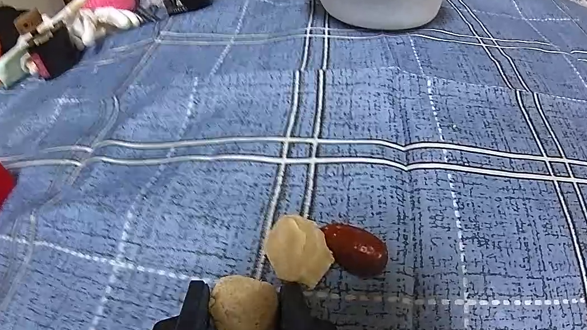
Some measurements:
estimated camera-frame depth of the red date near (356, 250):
4.8 inches
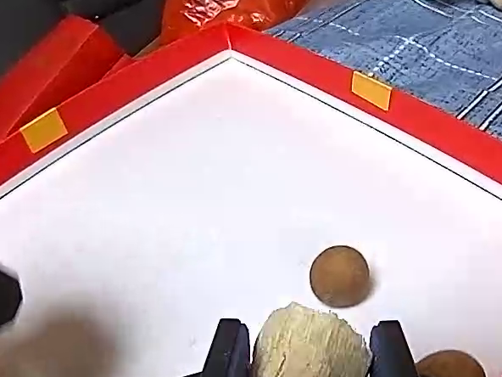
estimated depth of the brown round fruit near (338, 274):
7.2 inches
